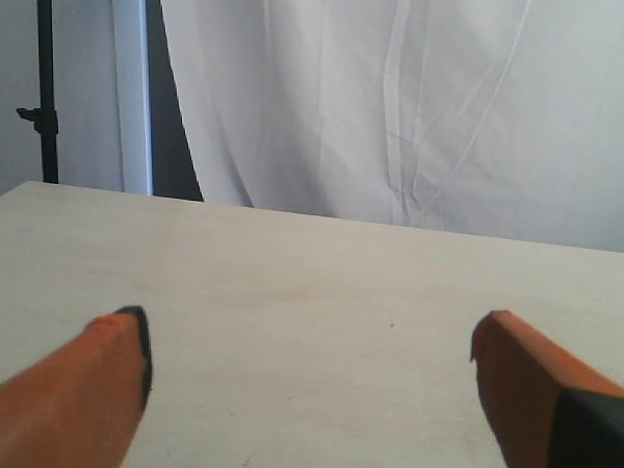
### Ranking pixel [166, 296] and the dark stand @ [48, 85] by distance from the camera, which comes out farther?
The dark stand @ [48, 85]

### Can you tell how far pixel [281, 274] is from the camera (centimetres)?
Approx. 55 centimetres

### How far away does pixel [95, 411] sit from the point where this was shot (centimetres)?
Approx. 9 centimetres

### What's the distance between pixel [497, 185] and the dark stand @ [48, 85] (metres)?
Approx. 0.69 metres

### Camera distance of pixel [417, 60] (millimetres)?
Approx. 728 millimetres

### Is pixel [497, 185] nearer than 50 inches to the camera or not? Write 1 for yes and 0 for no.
1

